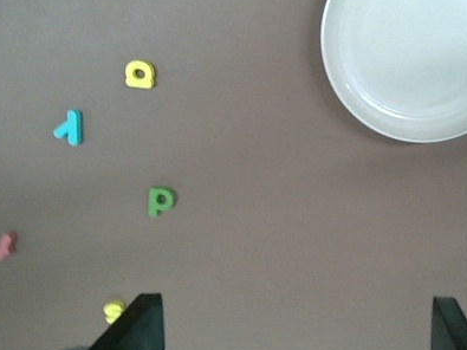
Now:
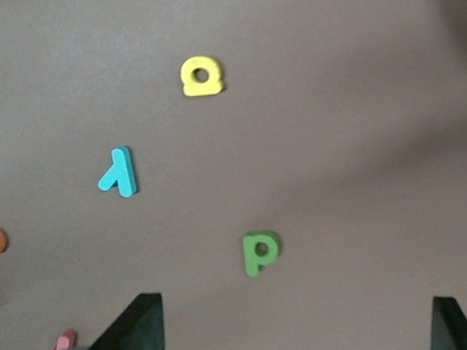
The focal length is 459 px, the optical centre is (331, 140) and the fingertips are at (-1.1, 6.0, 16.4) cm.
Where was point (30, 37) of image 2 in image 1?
[23, 22]
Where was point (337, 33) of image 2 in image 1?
[238, 64]
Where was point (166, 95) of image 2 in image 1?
[113, 81]
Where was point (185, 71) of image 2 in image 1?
[128, 69]
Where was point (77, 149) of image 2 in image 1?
[43, 105]
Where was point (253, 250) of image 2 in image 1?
[155, 199]
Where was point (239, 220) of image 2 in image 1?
[149, 176]
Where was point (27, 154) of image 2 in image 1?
[6, 101]
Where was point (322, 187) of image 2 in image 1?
[211, 163]
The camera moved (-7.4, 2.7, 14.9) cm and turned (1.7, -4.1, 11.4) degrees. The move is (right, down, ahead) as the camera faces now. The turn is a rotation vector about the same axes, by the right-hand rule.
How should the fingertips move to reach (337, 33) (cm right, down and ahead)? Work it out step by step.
In image 1: (238, 64)
Lens distortion: small
Without the rotation = (238, 64) rotated by (-1.7, 4.1, -11.4) degrees = (260, 95)
Shift in x = 260 - 337 = -77 px
Pixels from centre = 260 - 331 = -71 px
Depth = (focal length * move right - pixels from centre * move ahead) / shift = (459 * (-7.4) - (-71) * 14.9) / (-77) = (-3396.6 - (-1057.9)) / (-77) = -2338.7 / (-77) = 30.4 cm
Right of the camera = (x - centre x) * depth / focal length = (337 - 331) * 30.4 / 459 = 0.4 cm
Down from the camera = (y - centre y) * depth / focal length = (33 - 140) * 30.4 / 459 = -7.1 cm
From the fingertips = (right, down, depth) - fingertips = (0.4, -7.1, 30.4) - (-1.1, 6.0, 16.4) = (1.5, -13.1, 14.0) cm
Between the fingers? no
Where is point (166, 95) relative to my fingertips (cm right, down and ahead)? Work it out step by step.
In image 1: (113, 81)
Lens distortion: small
Without the rotation = (113, 81) rotated by (-1.7, 4.1, -11.4) degrees = (146, 136)
Shift in y = 136 - 95 = 41 px
Pixels from centre = 136 - 140 = -4 px
Depth = (focal length * move down - pixels from centre * move ahead) / shift = (459 * 2.7 - (-4) * 14.9) / 41 = (1239.3 - (-59.6)) / 41 = 1298.9 / 41 = 31.7 cm
Right of the camera = (x - centre x) * depth / focal length = (166 - 331) * 31.7 / 459 = -11.4 cm
Down from the camera = (y - centre y) * depth / focal length = (95 - 140) * 31.7 / 459 = -3.1 cm
From the fingertips = (right, down, depth) - fingertips = (-11.4, -3.1, 31.7) - (-1.1, 6.0, 16.4) = (-10.3, -9.1, 15.3) cm
Between the fingers? no
